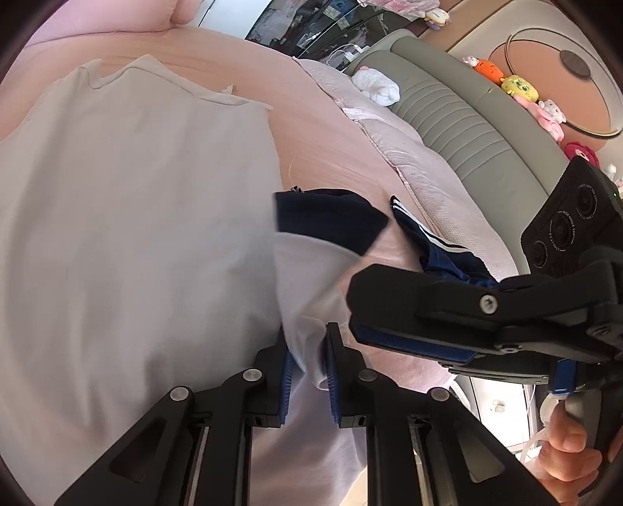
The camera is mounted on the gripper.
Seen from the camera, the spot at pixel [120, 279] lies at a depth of 96 millimeters.
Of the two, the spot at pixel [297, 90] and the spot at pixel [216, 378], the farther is the spot at pixel [297, 90].
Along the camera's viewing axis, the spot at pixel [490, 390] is 527 millimeters out.
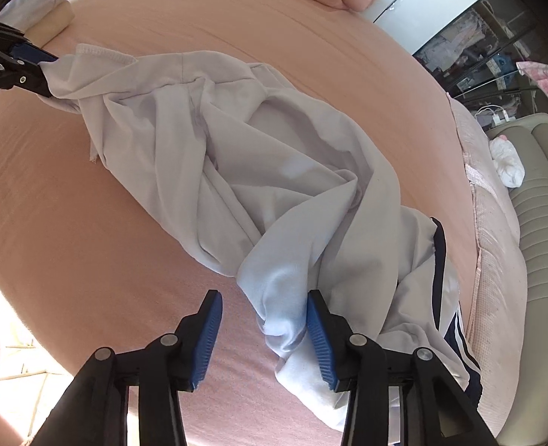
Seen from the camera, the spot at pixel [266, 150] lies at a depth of 156 millimeters.
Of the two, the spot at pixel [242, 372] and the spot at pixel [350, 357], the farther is the spot at pixel [242, 372].
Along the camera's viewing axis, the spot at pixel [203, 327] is 83 millimeters out.
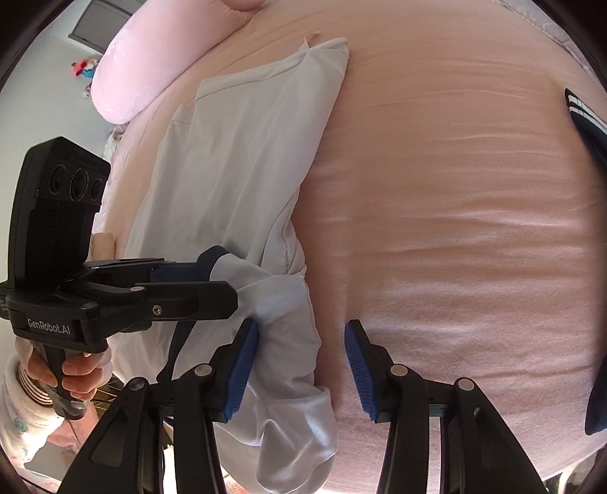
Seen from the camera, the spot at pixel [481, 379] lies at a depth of 82 millimeters.
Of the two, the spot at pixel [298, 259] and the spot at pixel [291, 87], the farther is the spot at pixel [291, 87].
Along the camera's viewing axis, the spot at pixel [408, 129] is 134 millimeters out.
